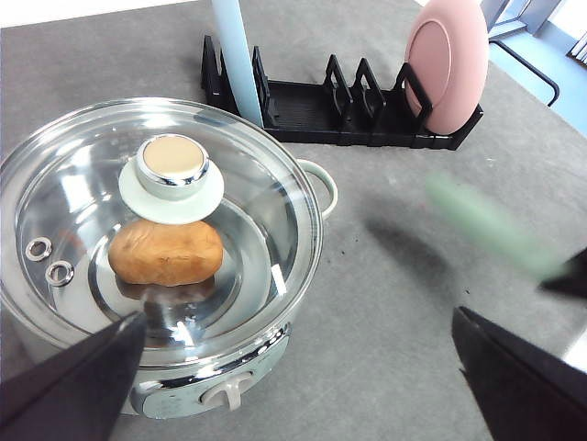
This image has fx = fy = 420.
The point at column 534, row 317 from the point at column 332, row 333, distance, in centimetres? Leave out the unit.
27.3
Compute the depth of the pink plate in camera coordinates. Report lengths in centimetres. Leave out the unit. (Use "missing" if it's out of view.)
56.1
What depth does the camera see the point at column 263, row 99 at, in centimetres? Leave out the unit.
58.7
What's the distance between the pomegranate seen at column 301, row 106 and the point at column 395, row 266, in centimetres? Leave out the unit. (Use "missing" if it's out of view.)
missing
